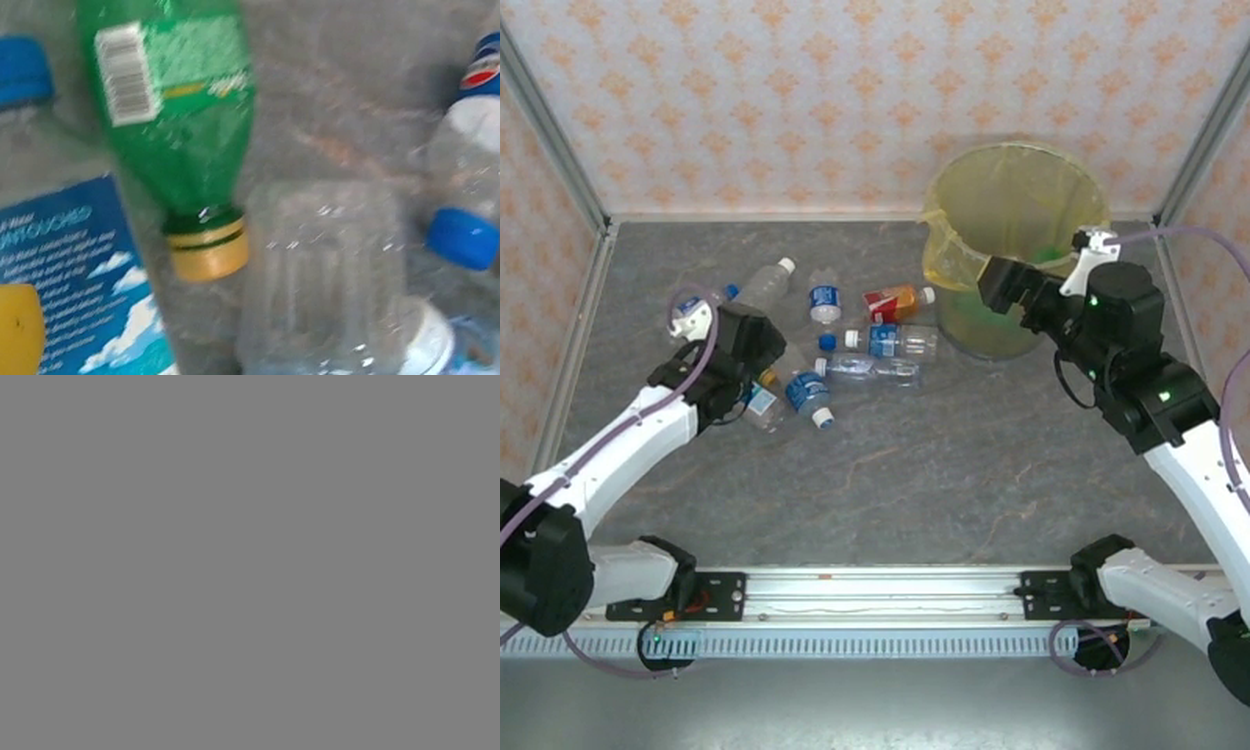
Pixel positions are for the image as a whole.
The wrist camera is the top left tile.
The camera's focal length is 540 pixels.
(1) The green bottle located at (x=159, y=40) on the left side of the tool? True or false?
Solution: true
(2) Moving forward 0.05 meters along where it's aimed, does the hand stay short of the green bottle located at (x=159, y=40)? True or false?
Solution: true
